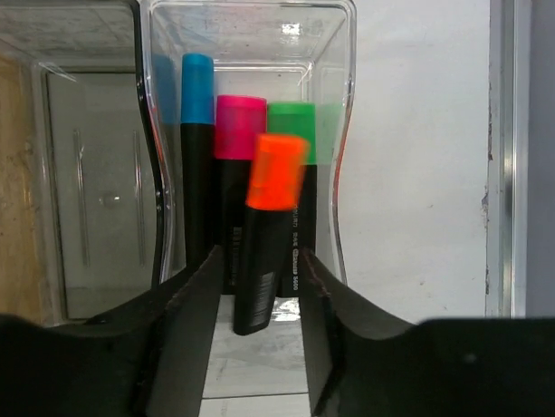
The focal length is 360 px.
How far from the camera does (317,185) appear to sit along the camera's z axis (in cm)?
19.4

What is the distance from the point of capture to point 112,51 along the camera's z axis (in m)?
0.18

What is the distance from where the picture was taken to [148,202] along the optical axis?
199 mm

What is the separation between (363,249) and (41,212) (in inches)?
7.18

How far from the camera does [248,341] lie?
213mm

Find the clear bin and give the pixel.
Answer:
(342,101)

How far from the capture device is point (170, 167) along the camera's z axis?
0.505 feet

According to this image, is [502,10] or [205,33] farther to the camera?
[502,10]

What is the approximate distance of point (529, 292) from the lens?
0.24 m

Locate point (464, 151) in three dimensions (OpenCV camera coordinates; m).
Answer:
(0.111, -0.034, 0.211)

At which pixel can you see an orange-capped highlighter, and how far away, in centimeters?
(267, 238), 17.7 centimeters

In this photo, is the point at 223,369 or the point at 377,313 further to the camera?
the point at 223,369

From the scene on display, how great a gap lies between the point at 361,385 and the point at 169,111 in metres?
0.14

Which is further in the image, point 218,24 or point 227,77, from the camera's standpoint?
point 227,77

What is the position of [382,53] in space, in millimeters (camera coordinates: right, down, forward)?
(59, -88, 202)

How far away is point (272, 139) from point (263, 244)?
0.170 ft

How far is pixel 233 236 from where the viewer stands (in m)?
0.19

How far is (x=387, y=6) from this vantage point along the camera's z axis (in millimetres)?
199

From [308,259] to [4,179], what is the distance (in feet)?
0.48
